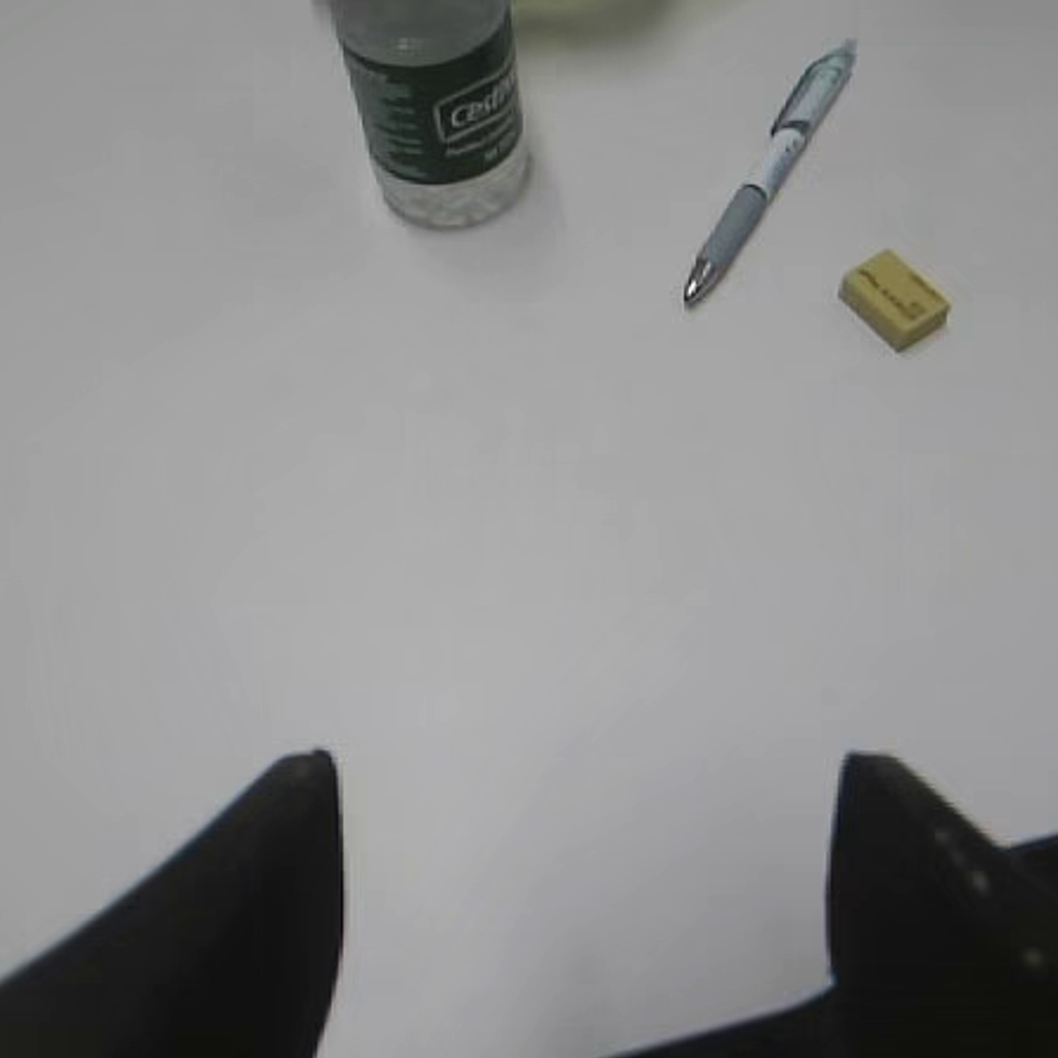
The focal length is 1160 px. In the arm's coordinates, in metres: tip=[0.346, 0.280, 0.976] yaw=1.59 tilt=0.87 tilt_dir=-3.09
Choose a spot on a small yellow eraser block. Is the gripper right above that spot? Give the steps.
Small yellow eraser block: at (895, 299)
Spot straight below the gripper: (597, 1048)
Offset right in the image ≈ 0.105 m
Offset up in the image ≈ 0.234 m
Image right, in the arm's axes = (cos(yaw), sin(yaw)) = (cos(1.59), sin(1.59)) = (-0.019, 1.000)
Image up, in the arm's axes = (-sin(yaw), cos(yaw)) = (-1.000, -0.019)
Move = offset right * image right + offset up * image up = 0.105 * (-0.019, 1.000) + 0.234 * (-1.000, -0.019) = (-0.236, 0.101) m
New position = tip + move = (0.346, 0.280) + (-0.236, 0.101) = (0.110, 0.381) m
Distance to move = sqrt((-0.236)^2 + 0.101^2) = 0.257 m
Lined up (within 0.02 m)? 0.257 >= 0.02, so no
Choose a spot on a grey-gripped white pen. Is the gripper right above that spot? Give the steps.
Grey-gripped white pen: at (770, 173)
Spot straight below the gripper: (597, 1048)
Offset right in the image ≈ 0.067 m
Offset up in the image ≈ 0.296 m
Image right, in the arm's axes = (cos(yaw), sin(yaw)) = (cos(1.59), sin(1.59)) = (-0.019, 1.000)
Image up, in the arm's axes = (-sin(yaw), cos(yaw)) = (-1.000, -0.019)
Move = offset right * image right + offset up * image up = 0.067 * (-0.019, 1.000) + 0.296 * (-1.000, -0.019) = (-0.297, 0.061) m
New position = tip + move = (0.346, 0.280) + (-0.297, 0.061) = (0.049, 0.341) m
Distance to move = sqrt((-0.297)^2 + 0.061^2) = 0.303 m
Lined up (within 0.02 m)? 0.303 >= 0.02, so no
